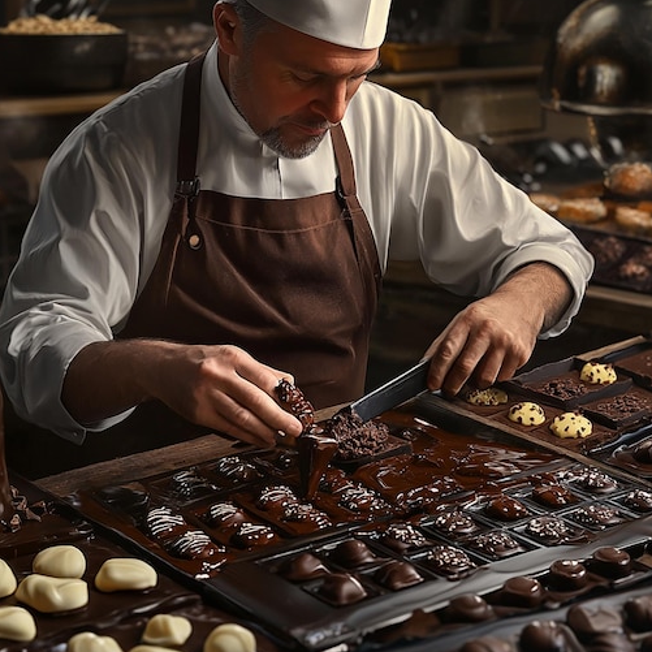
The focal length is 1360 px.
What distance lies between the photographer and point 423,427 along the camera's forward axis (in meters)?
2.79

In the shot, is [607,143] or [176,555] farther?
[607,143]

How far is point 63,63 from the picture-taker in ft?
15.4

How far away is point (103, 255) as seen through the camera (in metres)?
2.92

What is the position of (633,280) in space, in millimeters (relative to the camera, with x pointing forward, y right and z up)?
(4165, 941, 140)

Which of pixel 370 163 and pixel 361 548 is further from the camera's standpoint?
pixel 370 163

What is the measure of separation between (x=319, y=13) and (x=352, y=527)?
1.06m

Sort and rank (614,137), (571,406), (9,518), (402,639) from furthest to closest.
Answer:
(614,137), (571,406), (9,518), (402,639)

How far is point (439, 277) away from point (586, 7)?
0.83m

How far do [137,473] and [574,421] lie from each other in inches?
36.1

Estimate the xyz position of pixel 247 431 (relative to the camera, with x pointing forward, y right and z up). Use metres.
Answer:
(2.35, -0.13, -0.18)

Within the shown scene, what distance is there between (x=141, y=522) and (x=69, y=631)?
372 mm

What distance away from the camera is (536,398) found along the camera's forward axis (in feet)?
9.75

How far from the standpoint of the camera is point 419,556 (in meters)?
2.20

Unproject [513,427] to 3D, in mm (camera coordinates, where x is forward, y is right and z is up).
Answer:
(2805, 386, -209)

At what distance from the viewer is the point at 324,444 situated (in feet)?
7.80

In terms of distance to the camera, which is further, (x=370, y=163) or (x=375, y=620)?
(x=370, y=163)

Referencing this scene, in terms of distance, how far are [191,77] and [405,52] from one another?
277 cm

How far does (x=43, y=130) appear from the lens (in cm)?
503

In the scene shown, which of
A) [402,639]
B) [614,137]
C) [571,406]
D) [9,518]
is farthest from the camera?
[614,137]

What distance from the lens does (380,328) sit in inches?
183

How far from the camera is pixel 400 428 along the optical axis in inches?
108

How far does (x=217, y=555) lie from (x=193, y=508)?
0.59 ft
